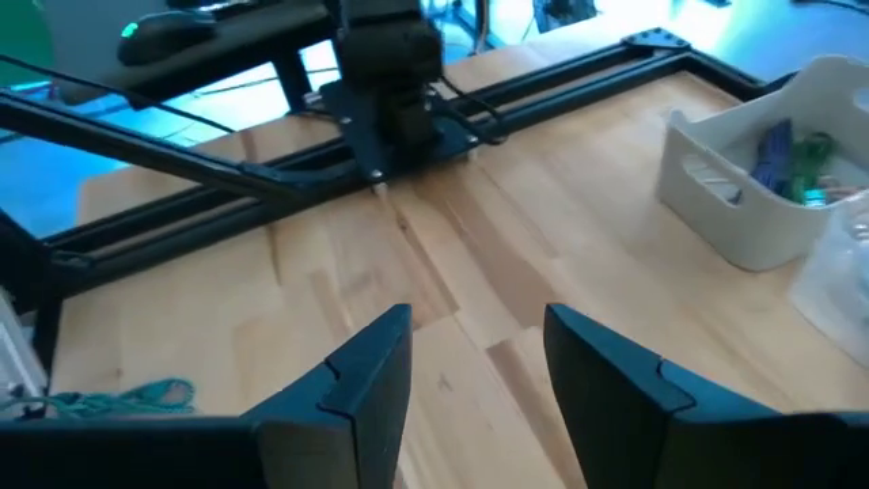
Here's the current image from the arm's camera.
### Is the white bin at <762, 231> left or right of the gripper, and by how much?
right by 221 mm

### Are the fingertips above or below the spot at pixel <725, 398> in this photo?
above

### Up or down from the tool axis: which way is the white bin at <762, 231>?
down

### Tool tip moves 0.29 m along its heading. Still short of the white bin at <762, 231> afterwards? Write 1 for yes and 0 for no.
0

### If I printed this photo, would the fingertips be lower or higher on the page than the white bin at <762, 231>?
lower

